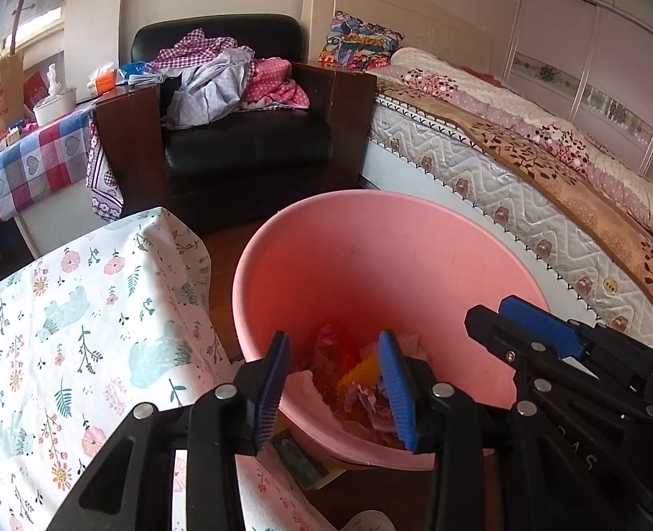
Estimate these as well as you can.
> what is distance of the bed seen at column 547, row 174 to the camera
about 535 mm
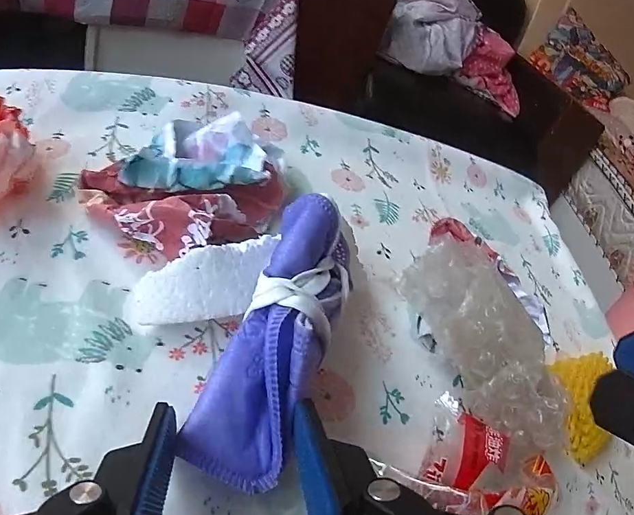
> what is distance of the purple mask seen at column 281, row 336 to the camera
about 122 mm
